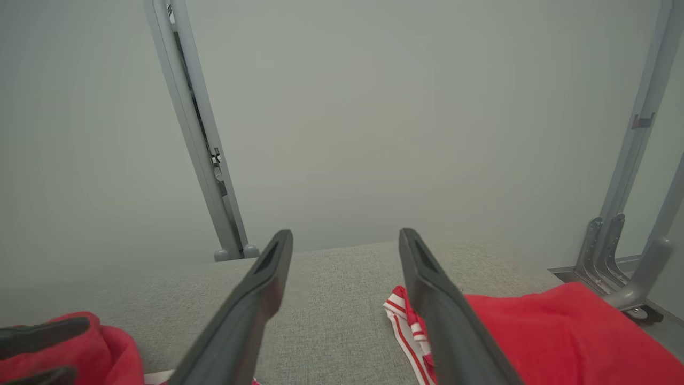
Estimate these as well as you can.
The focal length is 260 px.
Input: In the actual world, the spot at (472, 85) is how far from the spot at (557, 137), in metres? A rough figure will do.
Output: Looks like 0.25 metres.
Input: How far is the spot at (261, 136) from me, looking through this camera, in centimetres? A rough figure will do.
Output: About 59 centimetres.
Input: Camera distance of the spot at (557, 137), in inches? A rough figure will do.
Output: Its depth is about 24 inches.
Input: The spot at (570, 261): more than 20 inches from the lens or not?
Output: Yep
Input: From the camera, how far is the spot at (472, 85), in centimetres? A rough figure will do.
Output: The camera is 56 centimetres from the spot at (472, 85).
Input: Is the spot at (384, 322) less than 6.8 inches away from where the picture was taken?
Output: Nope
